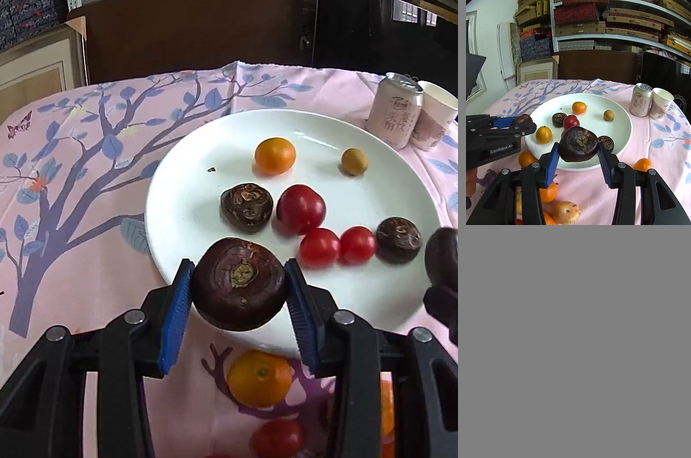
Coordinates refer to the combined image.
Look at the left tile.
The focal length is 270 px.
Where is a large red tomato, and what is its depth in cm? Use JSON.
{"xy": [300, 209], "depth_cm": 19.6}
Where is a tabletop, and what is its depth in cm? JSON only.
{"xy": [67, 184], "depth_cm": 25.7}
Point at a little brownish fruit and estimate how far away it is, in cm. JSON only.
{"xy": [355, 162], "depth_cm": 25.5}
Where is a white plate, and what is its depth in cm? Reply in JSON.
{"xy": [181, 192], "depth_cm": 23.2}
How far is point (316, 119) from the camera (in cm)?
29.2
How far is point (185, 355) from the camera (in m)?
0.156
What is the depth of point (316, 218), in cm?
19.7
